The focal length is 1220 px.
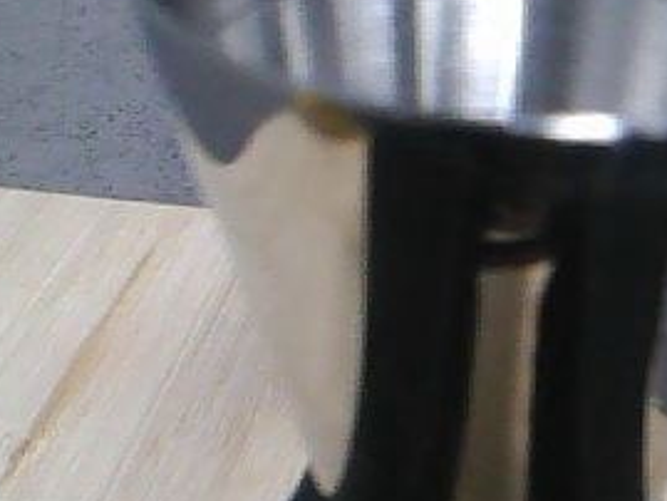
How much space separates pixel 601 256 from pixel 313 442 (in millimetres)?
31

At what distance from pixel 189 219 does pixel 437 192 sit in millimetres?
297

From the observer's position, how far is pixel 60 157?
0.418 m

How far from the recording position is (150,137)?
0.429 meters

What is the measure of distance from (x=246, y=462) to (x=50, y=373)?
5.6 cm

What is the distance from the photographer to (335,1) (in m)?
0.094

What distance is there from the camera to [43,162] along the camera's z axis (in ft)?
1.366

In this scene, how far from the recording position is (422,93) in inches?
3.99

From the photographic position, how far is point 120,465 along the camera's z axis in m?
0.268

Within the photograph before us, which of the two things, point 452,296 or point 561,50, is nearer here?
point 452,296

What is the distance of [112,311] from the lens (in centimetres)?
31.4

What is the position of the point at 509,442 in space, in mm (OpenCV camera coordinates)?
(10, 11, 67)

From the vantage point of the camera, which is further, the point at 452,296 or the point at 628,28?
the point at 628,28

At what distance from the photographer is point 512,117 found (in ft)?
0.347

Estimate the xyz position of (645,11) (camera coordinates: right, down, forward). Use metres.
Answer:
(0.028, -0.022, 0.107)

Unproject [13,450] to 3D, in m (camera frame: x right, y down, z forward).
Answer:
(-0.067, 0.042, 0.273)

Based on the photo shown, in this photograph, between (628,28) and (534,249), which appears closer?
(534,249)

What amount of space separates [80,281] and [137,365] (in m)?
0.040

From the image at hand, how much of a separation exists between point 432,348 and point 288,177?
1.2 centimetres

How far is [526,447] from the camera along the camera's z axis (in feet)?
0.220
